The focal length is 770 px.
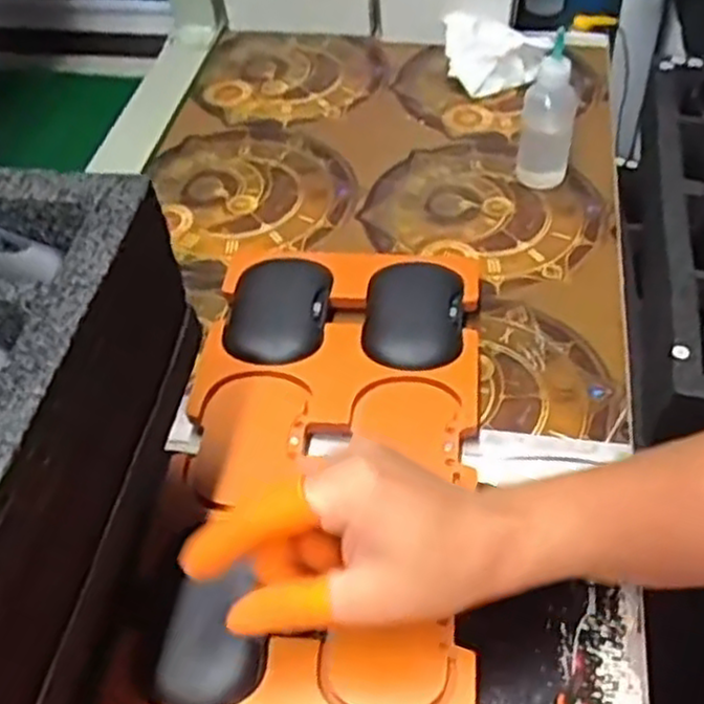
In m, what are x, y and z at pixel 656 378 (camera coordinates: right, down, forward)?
(0.242, 0.023, 0.588)

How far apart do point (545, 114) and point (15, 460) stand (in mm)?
429

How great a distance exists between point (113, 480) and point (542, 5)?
0.657 meters

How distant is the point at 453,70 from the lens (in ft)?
2.146

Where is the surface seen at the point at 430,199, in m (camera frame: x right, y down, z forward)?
(0.058, -0.105, 0.558)

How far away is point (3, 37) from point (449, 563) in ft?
2.867

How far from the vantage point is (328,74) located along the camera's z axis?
27.34 inches

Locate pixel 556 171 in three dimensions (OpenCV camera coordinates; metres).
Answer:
(0.149, -0.126, 0.559)

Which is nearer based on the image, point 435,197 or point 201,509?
point 201,509

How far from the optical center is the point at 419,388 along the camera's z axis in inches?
16.37

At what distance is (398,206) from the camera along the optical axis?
55.3 cm

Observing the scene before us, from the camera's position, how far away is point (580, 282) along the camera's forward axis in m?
0.482

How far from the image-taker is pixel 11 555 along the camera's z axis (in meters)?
0.213

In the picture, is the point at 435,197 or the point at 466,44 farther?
the point at 466,44

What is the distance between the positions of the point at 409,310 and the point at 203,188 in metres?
0.211

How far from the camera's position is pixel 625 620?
33.1 cm

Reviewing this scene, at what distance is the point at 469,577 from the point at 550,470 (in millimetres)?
126

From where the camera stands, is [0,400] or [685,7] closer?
[0,400]

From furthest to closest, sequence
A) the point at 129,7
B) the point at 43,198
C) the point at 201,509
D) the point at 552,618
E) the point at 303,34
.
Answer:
the point at 129,7 > the point at 303,34 > the point at 201,509 > the point at 552,618 > the point at 43,198

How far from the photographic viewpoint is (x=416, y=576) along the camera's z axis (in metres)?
0.277

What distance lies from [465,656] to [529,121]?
1.217 feet

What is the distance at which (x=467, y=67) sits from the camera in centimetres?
65.0

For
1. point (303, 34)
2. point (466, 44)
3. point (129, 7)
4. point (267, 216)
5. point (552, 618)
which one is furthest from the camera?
point (129, 7)
